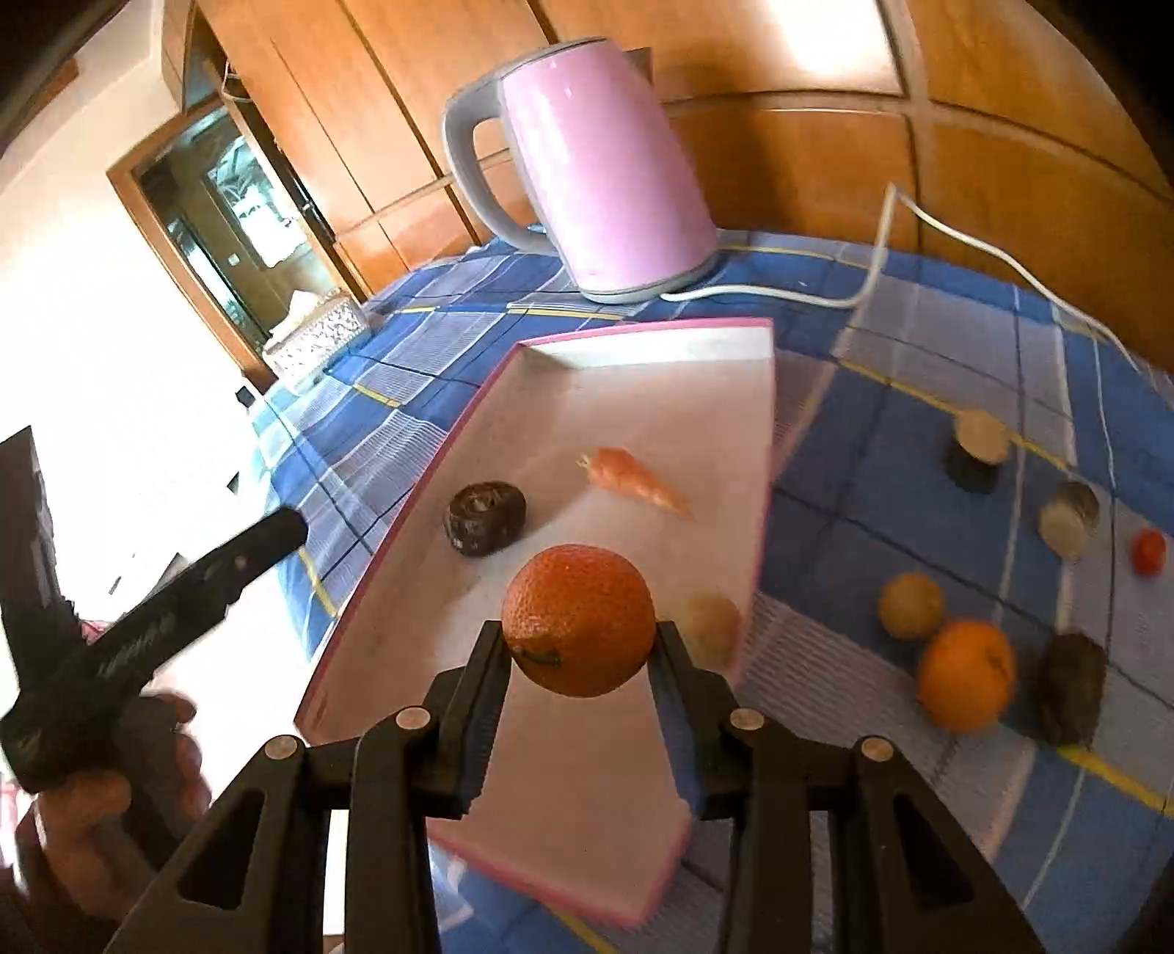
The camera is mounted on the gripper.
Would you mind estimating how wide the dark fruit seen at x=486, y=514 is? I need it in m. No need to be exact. 0.04 meters
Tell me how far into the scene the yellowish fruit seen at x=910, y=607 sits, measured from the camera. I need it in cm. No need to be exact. 13 centimeters
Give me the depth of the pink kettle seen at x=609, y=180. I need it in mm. 280 millimeters
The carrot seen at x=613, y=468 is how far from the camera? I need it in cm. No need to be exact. 22 centimeters
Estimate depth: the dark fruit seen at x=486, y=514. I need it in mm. 222 millimeters
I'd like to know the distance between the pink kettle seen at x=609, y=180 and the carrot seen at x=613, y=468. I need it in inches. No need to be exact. 10 inches
